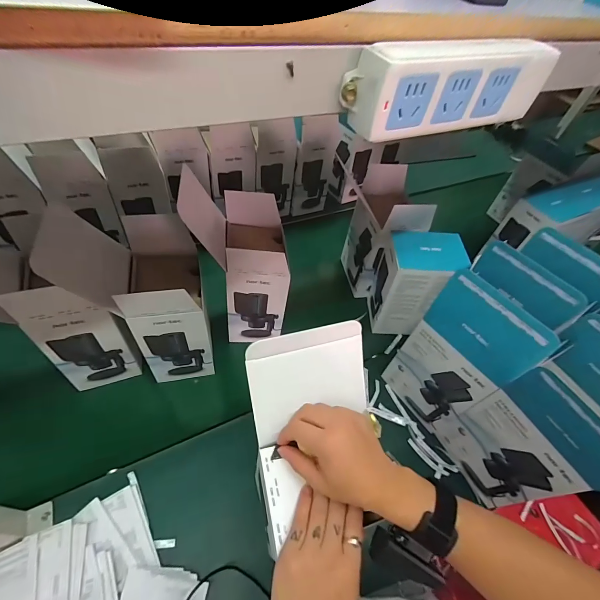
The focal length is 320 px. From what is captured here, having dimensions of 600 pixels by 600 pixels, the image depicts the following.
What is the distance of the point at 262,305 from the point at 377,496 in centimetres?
39.9

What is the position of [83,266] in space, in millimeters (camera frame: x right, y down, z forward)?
(-316, -48, 472)

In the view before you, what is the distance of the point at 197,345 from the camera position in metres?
0.595

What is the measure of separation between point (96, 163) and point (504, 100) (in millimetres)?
696

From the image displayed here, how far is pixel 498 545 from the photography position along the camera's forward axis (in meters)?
0.313

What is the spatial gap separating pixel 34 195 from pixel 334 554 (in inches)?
30.66

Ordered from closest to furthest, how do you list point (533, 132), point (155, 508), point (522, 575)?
point (522, 575), point (155, 508), point (533, 132)

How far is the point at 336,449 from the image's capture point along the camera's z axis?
341 millimetres

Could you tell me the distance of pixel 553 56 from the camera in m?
0.246

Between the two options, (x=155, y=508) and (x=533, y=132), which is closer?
(x=155, y=508)

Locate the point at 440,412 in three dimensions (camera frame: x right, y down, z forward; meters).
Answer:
(0.263, 0.210, 0.605)

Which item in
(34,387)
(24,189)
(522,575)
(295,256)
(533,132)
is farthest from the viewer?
(533,132)

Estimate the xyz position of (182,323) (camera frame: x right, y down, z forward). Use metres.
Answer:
(-0.190, 0.037, 0.524)

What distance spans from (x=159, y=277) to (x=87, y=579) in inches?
17.46

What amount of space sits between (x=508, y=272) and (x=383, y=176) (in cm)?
36.7

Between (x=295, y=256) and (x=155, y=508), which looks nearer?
(x=155, y=508)

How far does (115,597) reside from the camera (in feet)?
1.446

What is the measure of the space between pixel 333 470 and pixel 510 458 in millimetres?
347

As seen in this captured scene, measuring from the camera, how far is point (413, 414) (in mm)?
677

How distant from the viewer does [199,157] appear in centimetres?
79.5

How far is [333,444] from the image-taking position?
0.342m

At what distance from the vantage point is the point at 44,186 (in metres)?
0.616

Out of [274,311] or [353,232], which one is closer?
[274,311]
